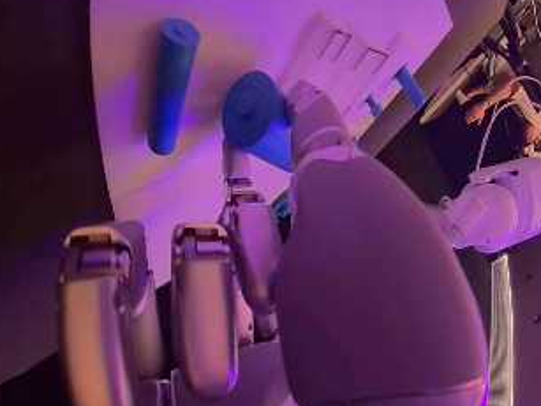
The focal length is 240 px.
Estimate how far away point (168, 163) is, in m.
0.133
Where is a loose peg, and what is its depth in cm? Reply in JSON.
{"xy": [171, 83], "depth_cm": 7.6}
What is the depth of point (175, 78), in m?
0.075
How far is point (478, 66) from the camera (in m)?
1.203
